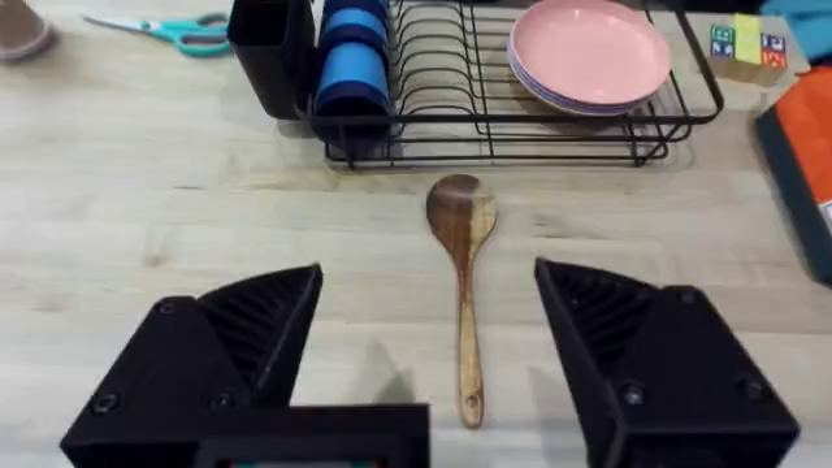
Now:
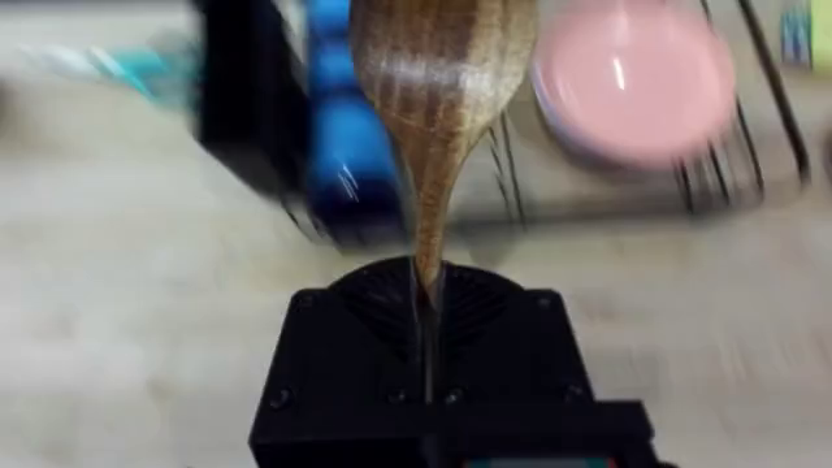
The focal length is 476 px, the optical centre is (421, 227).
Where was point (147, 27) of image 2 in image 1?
out of view
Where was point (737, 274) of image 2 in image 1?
[673, 208]
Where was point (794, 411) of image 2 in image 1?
[722, 315]
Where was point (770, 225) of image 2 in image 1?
[701, 173]
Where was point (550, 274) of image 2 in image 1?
[513, 199]
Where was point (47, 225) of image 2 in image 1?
[77, 137]
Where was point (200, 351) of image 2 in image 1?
[201, 241]
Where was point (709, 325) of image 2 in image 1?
[649, 245]
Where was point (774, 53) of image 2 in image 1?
[703, 50]
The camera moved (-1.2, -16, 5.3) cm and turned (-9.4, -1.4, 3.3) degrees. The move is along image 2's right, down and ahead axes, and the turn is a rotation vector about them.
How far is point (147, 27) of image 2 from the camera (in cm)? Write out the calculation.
In image 1: out of view, so can't triangulate
Depth: about 52.5 cm
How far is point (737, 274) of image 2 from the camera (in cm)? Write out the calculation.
In image 1: (673, 208)
Lens distortion: small
Without the rotation = (673, 208) rotated by (9.4, 1.4, -3.3) degrees = (690, 112)
Parallax in y = 112 - 274 = -162 px
Pixels from centre = 112 - 227 = -115 px
Depth = (focal length * move down - pixels from centre * move ahead) / parallax = (476 * (-16) - (-115) * 5.3) / (-162) = (-7616 - (-609.5)) / (-162) = -7006.5 / (-162) = 43.2 cm
